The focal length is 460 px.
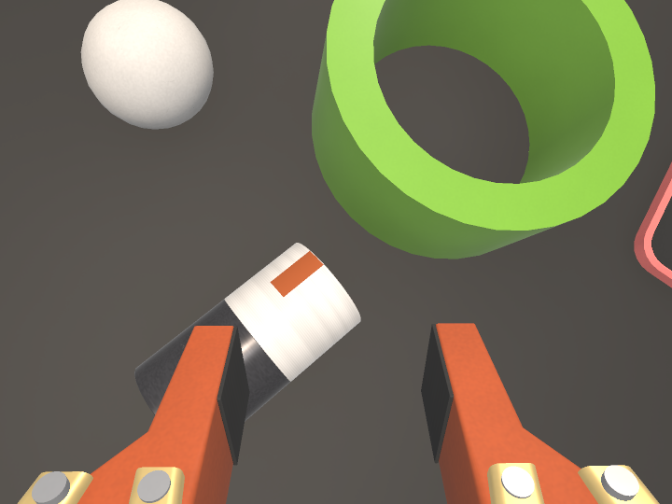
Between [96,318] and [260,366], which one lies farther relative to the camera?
[96,318]

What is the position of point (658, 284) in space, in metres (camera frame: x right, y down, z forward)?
(0.130, 0.013, 0.184)

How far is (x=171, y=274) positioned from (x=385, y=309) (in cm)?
7.7

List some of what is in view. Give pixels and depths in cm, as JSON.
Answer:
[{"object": "battery", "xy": [270, 327], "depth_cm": 12.8}, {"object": "ball", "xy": [147, 63], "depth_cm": 13.3}]

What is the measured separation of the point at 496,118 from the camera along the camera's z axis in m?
0.19

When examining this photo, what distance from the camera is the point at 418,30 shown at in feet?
0.58

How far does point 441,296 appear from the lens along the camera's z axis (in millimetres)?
171

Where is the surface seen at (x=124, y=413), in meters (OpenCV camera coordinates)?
(-0.069, 0.053, 0.149)

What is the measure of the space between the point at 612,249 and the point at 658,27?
4.29 inches

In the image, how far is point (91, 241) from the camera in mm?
157

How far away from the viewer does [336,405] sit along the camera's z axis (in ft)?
0.52

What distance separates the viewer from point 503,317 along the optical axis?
0.567ft

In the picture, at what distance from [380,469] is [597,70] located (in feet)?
0.49

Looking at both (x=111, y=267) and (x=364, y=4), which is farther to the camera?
(x=111, y=267)

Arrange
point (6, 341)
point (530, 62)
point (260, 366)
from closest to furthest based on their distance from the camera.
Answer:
point (260, 366) → point (6, 341) → point (530, 62)

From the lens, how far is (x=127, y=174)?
163 mm

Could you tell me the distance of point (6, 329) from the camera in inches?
5.86

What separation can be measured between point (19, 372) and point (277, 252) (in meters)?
0.09
